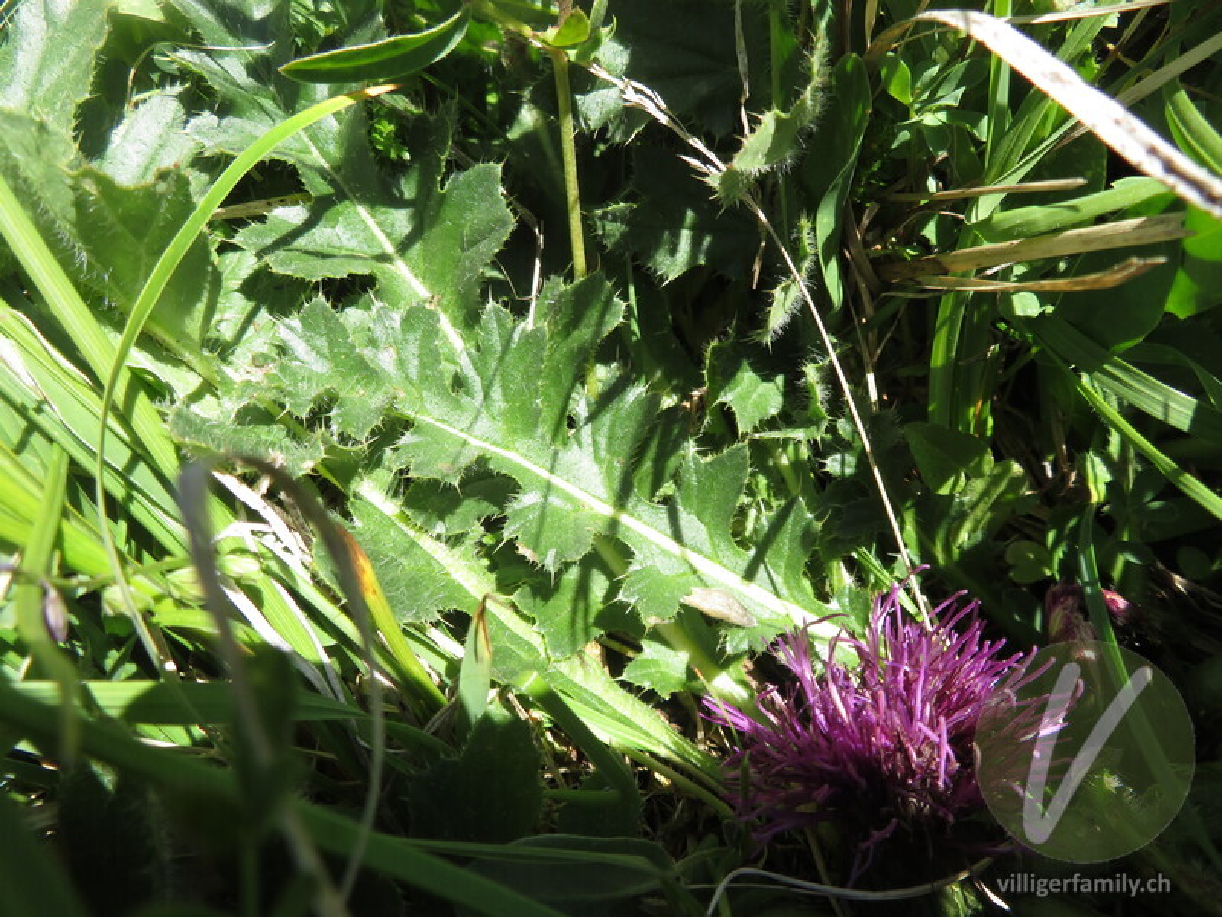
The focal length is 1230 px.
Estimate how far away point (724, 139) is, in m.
0.183
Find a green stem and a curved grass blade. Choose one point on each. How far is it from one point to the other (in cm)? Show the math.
Green stem: pixel (570, 161), depth ≈ 17.1 cm
Curved grass blade: pixel (151, 301), depth ≈ 15.6 cm
Difference across the image ≈ 5.7 cm
Depth difference = 17.1 - 15.6 = 1.5 cm
Straight-line distance = sqrt(difference across the image^2 + depth difference^2) = sqrt(5.7^2 + 1.5^2) = 5.9 cm
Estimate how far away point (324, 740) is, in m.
0.158
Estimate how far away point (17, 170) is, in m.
0.162
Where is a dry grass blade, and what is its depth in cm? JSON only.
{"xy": [1042, 248], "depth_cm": 15.6}
